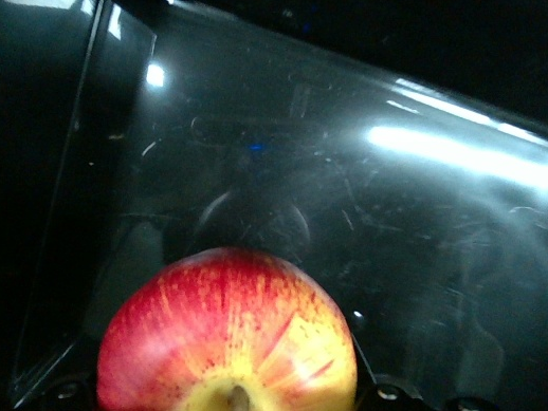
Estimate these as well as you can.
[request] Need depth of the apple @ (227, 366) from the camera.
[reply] 4 inches
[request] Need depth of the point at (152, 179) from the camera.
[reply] 7 inches
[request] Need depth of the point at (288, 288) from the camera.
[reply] 4 inches
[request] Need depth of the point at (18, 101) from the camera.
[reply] 6 inches
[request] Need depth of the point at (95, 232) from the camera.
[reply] 7 inches
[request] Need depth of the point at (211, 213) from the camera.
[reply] 7 inches
